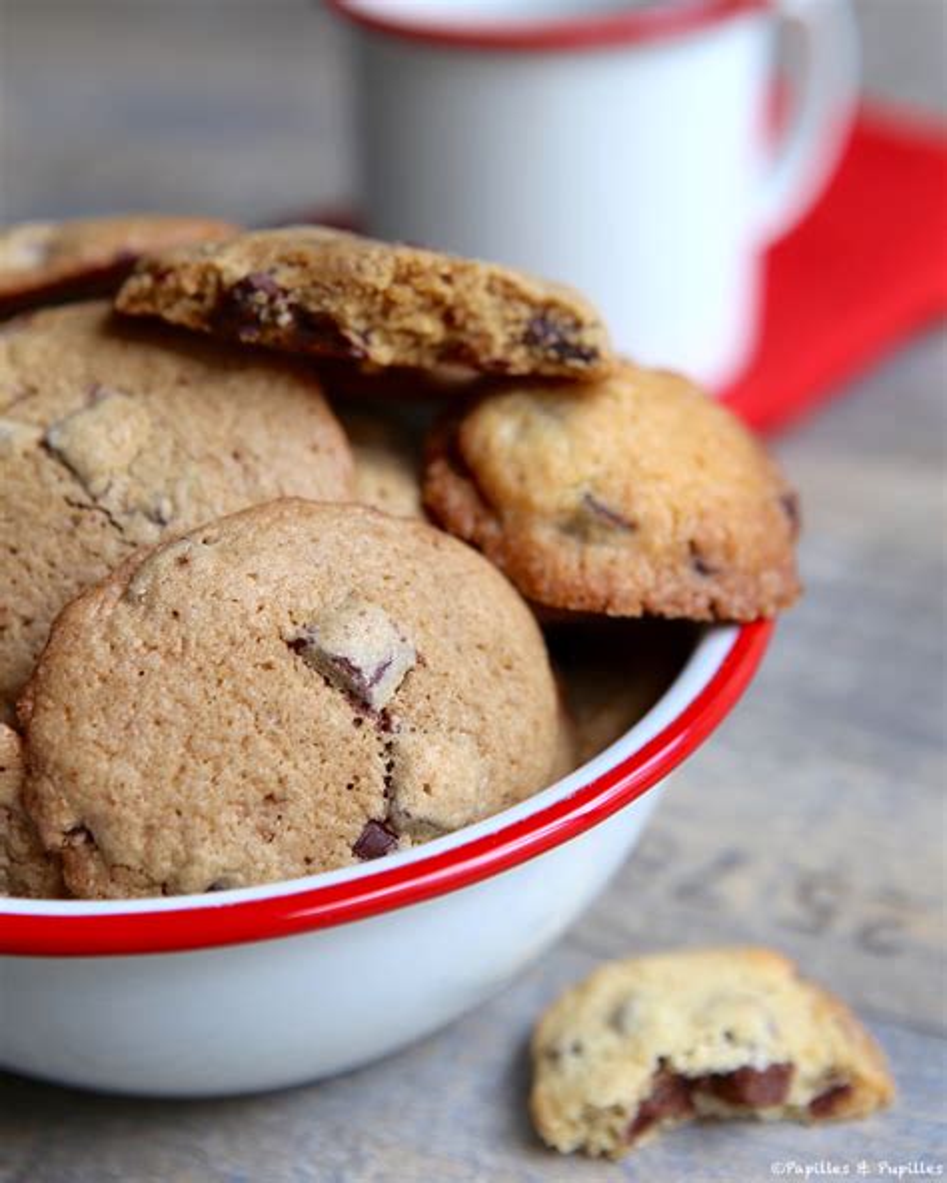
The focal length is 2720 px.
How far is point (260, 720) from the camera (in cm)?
34.1
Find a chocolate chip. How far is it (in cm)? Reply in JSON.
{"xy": [356, 652], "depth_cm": 34.4}
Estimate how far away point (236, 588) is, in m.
0.347
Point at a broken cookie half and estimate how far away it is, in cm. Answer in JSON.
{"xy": [696, 1050], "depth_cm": 36.8}
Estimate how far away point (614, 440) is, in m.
0.379
